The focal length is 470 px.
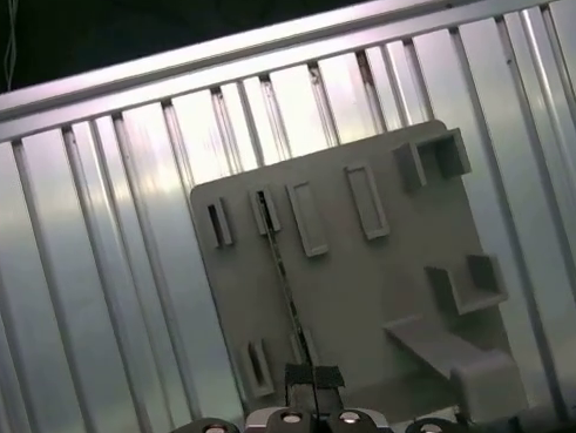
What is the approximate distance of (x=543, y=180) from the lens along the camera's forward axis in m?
0.374

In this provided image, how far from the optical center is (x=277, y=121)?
365 mm

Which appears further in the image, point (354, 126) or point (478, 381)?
point (354, 126)

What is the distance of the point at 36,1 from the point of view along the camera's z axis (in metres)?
1.150

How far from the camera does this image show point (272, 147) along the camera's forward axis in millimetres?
363

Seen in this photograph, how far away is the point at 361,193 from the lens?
34.9cm

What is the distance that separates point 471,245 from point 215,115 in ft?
0.732

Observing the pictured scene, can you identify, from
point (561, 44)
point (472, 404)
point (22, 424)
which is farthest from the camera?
point (561, 44)

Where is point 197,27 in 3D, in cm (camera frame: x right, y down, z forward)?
(-22.8, -47.6, 115.4)

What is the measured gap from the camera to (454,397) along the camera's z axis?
238 mm

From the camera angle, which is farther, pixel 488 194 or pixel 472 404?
pixel 488 194

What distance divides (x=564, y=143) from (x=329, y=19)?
215mm

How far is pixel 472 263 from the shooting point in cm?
35.1

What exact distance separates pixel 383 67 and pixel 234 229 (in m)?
0.174

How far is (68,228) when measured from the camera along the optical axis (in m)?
0.354

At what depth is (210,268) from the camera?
353 mm

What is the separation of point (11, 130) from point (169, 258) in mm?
157

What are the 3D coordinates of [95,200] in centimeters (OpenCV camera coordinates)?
(-14.9, -1.3, 35.6)

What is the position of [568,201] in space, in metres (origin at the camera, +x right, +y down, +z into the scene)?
(0.226, -0.012, 0.375)

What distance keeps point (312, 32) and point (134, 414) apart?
32.7cm

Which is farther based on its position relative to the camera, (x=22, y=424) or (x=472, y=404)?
(x=22, y=424)

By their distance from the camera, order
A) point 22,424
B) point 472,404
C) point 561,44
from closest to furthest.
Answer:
point 472,404 < point 22,424 < point 561,44

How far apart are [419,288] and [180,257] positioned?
18.5cm
